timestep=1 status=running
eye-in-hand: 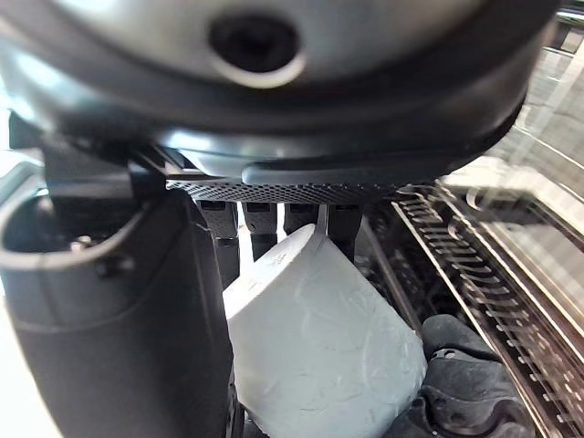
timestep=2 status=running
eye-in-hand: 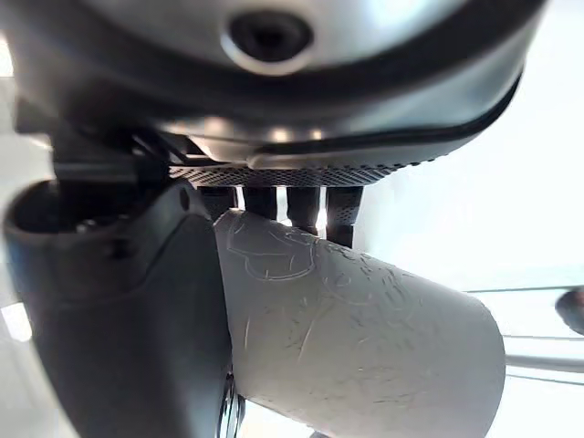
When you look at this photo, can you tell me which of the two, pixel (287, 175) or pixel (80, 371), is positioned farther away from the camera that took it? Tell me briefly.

Looks like pixel (287, 175).

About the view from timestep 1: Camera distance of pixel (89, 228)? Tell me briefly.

Depth: 2.0 inches.

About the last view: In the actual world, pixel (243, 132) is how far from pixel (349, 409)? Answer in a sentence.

I'd say 3.2 inches.

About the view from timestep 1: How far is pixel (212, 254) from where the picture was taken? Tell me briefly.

Estimated at 2.7 inches.

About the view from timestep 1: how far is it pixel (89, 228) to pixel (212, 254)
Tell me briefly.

Around 1.0 inches, point to point.

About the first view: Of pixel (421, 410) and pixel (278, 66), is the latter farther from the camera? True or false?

false

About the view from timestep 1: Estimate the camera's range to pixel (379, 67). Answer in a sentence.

I'd say 1.8 inches.

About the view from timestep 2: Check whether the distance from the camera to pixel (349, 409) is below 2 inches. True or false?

false

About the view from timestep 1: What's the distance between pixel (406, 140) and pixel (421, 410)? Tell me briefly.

Just about 3.3 inches.

